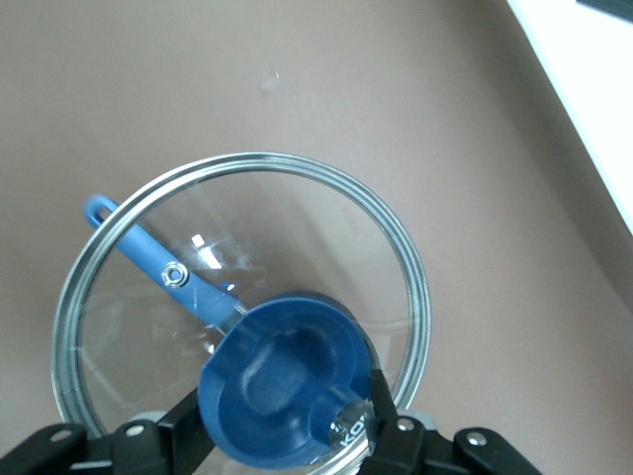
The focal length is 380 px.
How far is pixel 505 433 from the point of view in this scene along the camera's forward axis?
47.2cm

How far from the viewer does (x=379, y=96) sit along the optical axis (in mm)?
435

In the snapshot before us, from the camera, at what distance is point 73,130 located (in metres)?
0.43

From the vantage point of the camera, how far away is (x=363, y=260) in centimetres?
45.5

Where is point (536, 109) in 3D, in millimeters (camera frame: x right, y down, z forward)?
(252, -154, 441)

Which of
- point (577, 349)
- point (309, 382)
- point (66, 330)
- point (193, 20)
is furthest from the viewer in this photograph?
point (577, 349)

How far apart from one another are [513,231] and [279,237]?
0.907 feet

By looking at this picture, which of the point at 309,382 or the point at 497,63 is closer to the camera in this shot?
the point at 309,382

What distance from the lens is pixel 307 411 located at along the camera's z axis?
13.7cm

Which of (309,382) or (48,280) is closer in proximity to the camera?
(309,382)

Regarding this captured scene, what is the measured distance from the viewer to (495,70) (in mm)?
436

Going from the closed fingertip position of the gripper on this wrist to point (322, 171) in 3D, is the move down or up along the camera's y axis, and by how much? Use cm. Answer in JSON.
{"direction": "up", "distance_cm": 9.6}

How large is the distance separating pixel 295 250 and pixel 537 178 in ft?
0.97

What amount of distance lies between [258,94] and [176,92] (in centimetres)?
9.2

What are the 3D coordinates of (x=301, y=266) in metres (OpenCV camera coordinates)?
(-0.021, 0.029, 0.449)

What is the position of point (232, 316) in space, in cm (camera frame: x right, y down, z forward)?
(-7.2, 6.2, 32.0)

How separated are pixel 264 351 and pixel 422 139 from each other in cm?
37.0

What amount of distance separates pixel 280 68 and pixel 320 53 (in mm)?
49

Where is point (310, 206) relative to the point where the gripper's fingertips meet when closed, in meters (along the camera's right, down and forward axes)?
(0.000, -0.102, 0.271)

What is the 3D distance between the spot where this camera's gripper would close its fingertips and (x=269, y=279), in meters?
0.28

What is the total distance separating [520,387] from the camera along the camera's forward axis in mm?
468

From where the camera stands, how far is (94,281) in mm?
171

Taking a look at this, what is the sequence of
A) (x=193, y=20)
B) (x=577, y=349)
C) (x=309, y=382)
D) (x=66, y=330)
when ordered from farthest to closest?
(x=577, y=349) > (x=193, y=20) > (x=66, y=330) > (x=309, y=382)

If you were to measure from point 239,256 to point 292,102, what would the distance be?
0.18 m

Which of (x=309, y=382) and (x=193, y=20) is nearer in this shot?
(x=309, y=382)

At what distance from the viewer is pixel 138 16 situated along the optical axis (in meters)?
0.42

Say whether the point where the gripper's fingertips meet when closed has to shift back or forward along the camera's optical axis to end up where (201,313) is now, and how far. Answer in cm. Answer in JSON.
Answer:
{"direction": "forward", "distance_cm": 20.2}
